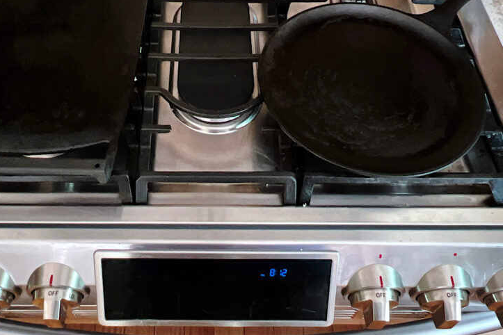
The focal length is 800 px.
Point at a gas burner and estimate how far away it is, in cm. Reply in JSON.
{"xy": [215, 74], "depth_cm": 106.3}
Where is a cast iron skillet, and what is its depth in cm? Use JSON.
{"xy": [377, 84], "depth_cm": 103.2}
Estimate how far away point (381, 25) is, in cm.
109.5
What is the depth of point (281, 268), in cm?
93.9
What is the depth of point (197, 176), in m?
0.938
